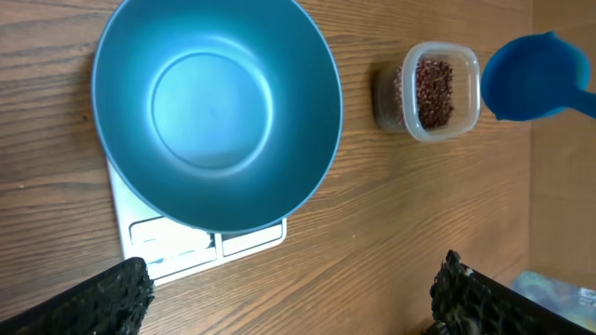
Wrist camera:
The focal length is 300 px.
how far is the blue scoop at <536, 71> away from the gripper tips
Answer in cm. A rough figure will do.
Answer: around 35 cm
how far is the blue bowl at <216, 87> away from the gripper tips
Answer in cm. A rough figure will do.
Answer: around 20 cm
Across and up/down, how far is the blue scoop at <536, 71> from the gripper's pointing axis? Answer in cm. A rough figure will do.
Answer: right 24 cm, then up 3 cm
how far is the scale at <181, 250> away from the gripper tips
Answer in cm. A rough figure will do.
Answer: around 20 cm
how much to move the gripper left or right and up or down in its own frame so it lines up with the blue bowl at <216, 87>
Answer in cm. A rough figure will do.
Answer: left 7 cm, then up 2 cm
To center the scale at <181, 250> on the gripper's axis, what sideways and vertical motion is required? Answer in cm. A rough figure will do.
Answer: left 10 cm, then down 11 cm
